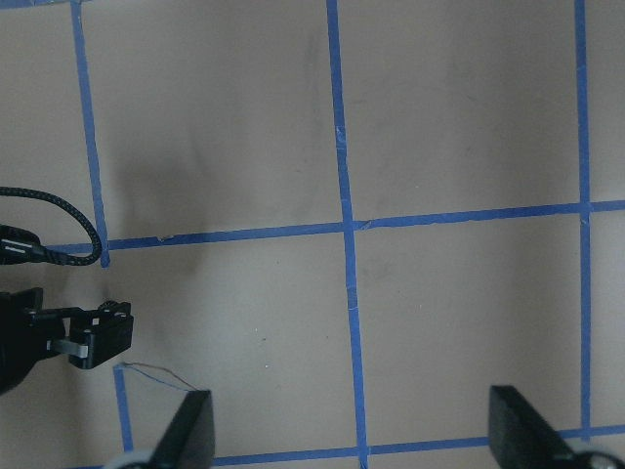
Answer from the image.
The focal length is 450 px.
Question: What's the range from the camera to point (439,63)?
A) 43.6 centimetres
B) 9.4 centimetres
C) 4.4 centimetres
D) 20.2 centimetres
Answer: A) 43.6 centimetres

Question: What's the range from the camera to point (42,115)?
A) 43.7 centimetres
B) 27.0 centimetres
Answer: A) 43.7 centimetres

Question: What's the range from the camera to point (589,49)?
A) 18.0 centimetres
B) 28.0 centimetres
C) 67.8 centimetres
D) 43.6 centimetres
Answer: D) 43.6 centimetres

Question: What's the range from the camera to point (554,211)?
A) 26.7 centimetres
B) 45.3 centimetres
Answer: B) 45.3 centimetres

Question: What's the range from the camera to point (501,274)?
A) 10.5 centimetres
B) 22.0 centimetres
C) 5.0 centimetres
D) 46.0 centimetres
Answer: D) 46.0 centimetres

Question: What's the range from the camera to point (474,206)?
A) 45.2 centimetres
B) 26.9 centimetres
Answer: A) 45.2 centimetres

